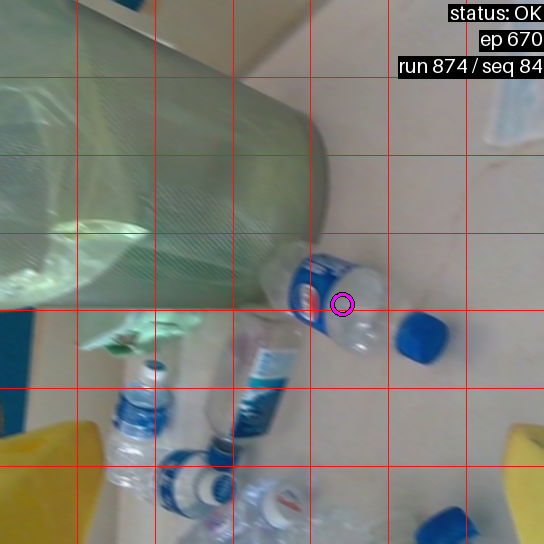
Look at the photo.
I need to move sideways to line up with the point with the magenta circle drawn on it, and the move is 2.7 cm right.
